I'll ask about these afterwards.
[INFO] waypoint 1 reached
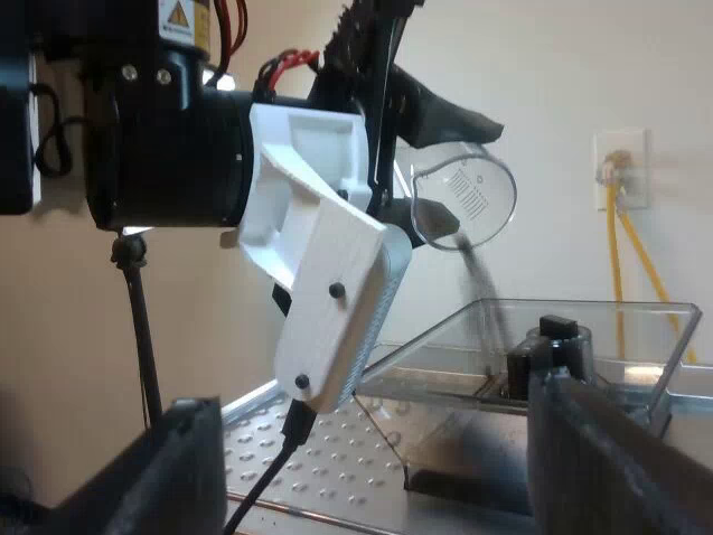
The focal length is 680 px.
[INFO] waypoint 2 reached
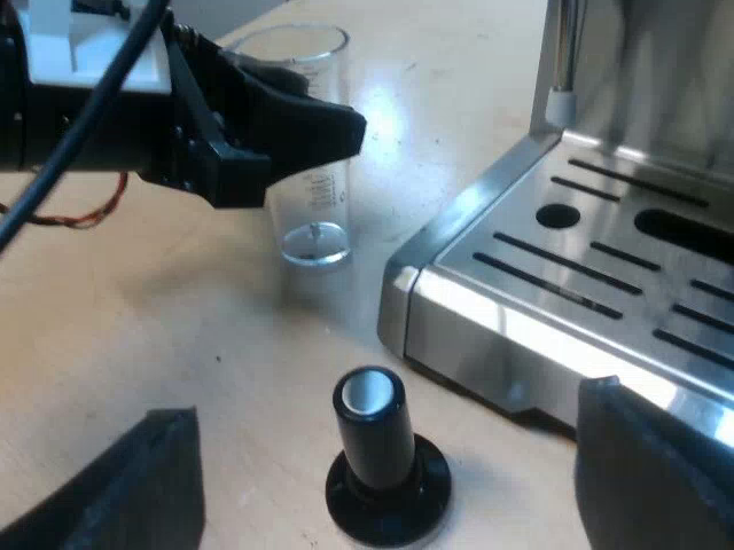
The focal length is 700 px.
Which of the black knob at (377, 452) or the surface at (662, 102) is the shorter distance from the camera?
black knob at (377, 452)
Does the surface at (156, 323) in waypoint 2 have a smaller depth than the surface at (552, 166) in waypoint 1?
yep
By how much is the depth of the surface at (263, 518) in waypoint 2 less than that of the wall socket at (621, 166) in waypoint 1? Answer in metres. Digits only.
0.753
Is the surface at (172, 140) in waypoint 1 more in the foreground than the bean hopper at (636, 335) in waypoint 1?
yep
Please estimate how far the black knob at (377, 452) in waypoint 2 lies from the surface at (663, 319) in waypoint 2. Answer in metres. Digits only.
0.116
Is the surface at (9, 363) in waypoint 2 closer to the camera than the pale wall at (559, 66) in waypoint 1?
yep
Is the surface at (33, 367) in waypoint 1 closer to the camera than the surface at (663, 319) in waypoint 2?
nope
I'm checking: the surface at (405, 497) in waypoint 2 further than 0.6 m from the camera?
nope
